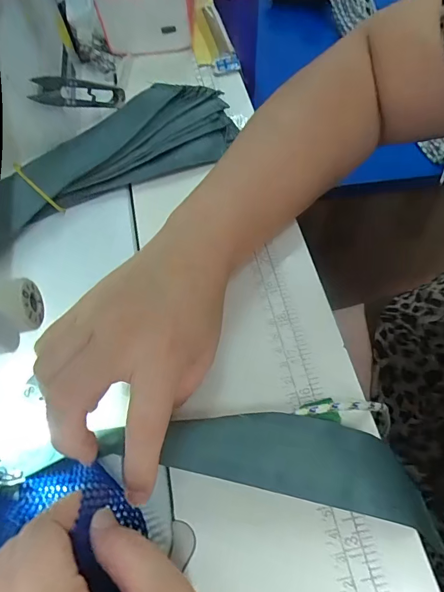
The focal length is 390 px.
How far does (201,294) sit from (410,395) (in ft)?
0.942

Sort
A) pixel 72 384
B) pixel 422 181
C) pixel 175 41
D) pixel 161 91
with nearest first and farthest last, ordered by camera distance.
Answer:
1. pixel 72 384
2. pixel 161 91
3. pixel 175 41
4. pixel 422 181

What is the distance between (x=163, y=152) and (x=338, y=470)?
27.2cm

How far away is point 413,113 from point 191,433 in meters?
0.253

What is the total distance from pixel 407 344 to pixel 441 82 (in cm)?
24.5

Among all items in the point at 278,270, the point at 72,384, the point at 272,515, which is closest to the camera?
the point at 72,384

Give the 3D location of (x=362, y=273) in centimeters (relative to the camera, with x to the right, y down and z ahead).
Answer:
(24.6, -4.0, 69.0)

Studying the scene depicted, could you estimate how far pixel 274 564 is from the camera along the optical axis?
0.192 metres

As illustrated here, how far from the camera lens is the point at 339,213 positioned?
58.2cm

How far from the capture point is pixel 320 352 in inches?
9.60

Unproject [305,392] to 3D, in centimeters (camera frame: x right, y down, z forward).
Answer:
(4.9, 5.7, 23.2)

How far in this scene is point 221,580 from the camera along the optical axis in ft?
0.623

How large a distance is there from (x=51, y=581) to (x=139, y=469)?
0.178 feet

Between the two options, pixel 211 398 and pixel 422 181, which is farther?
pixel 422 181

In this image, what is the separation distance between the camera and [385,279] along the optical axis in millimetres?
700

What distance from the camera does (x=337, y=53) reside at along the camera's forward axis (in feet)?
0.919

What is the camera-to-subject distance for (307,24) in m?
0.903

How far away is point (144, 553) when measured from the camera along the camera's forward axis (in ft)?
0.526

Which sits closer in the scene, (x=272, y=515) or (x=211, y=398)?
(x=272, y=515)

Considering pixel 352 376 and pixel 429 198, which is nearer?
pixel 352 376

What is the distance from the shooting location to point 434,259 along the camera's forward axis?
66.6cm

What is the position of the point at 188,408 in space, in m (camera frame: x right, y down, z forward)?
(-0.020, 0.065, 0.230)

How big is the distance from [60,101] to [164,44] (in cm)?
17.1
